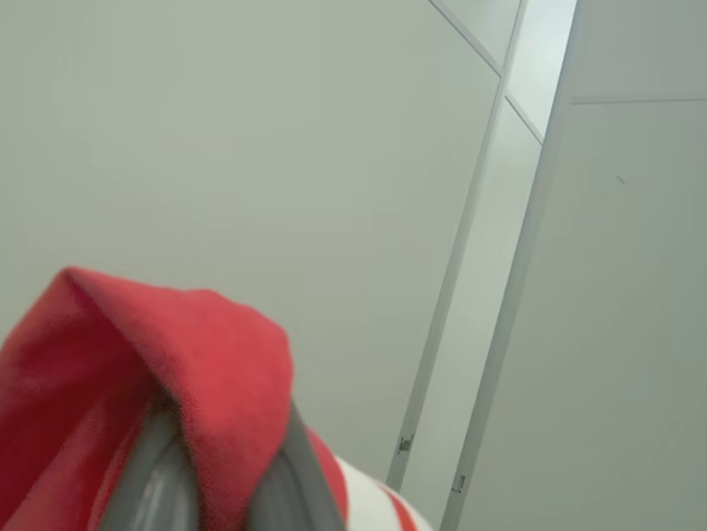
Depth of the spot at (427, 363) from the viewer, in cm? 115.1 cm
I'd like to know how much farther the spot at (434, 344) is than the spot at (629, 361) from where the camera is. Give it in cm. 23.8 cm
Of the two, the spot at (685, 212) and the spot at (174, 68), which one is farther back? the spot at (685, 212)
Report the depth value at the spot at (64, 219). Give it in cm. 52.1 cm
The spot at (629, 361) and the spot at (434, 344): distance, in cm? 34.9 cm
